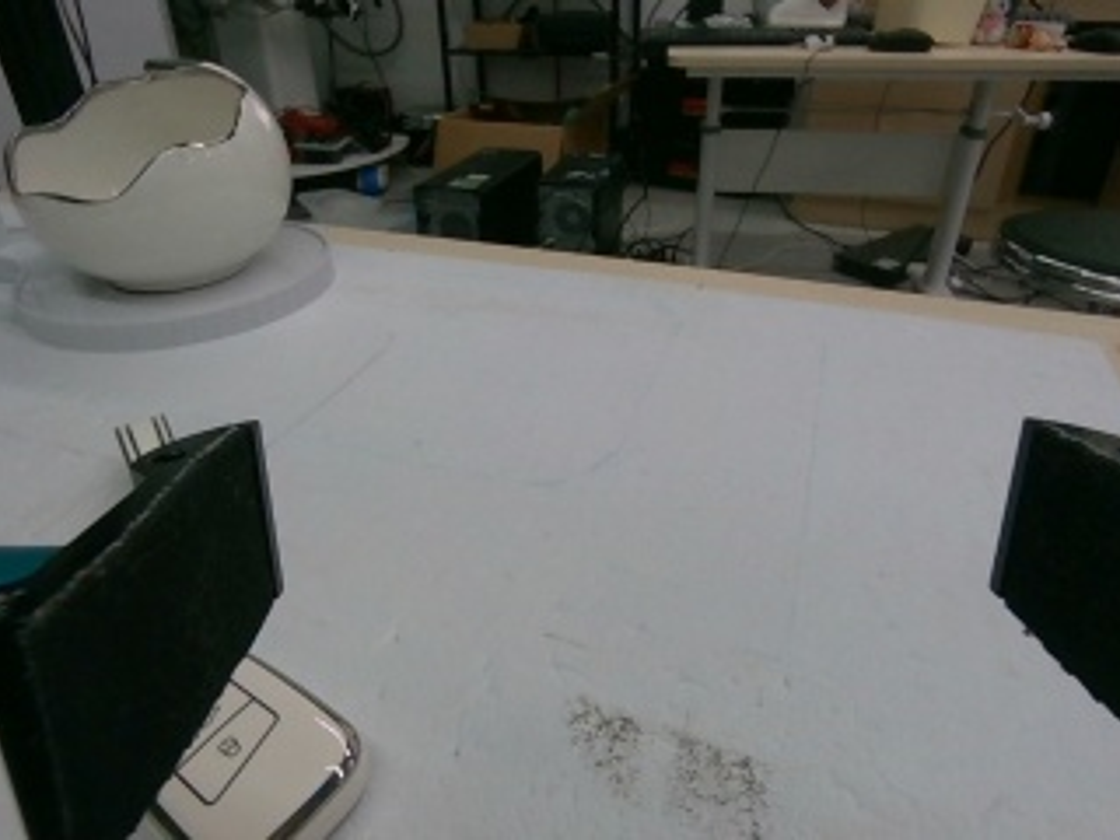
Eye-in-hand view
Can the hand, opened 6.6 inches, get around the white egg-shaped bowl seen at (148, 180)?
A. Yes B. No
A. Yes
